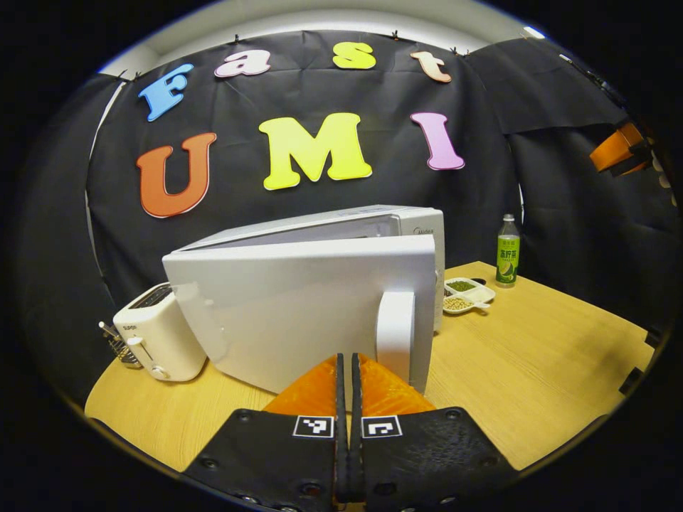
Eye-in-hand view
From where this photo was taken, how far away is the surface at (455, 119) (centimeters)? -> 67 centimeters
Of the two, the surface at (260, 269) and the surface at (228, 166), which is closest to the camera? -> the surface at (260, 269)
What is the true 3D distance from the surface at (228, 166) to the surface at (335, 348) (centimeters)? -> 69 centimeters
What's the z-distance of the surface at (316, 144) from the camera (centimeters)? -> 66 centimeters
